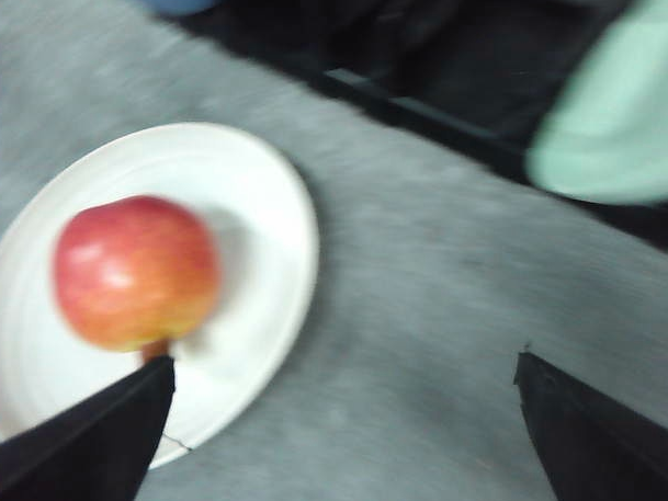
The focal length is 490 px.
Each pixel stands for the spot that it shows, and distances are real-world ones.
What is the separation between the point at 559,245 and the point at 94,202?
0.28 metres

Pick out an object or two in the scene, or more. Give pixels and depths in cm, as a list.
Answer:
- pomegranate (136, 270): 22.1 cm
- white plate (260, 209): 29.1 cm

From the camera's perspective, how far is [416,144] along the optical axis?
11.50 inches

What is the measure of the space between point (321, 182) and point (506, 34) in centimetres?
14.4

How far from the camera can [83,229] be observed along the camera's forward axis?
0.23 metres

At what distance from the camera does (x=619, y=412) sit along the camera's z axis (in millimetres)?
91

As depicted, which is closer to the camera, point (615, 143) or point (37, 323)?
point (615, 143)

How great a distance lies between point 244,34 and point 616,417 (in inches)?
12.60

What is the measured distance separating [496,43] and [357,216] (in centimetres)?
13.8

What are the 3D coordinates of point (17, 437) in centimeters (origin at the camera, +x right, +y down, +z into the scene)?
(-5.2, 3.1, 8.3)

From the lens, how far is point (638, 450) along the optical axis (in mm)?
77

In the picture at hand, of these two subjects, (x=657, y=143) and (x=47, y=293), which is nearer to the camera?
(x=657, y=143)

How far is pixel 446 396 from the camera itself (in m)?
0.23

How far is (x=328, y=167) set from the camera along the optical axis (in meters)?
0.30

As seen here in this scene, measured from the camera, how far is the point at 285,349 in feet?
0.80

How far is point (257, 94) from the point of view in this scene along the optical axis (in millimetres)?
339

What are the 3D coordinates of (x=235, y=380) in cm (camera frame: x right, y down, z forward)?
(-5.0, 6.6, 25.2)

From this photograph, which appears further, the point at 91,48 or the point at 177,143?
the point at 91,48
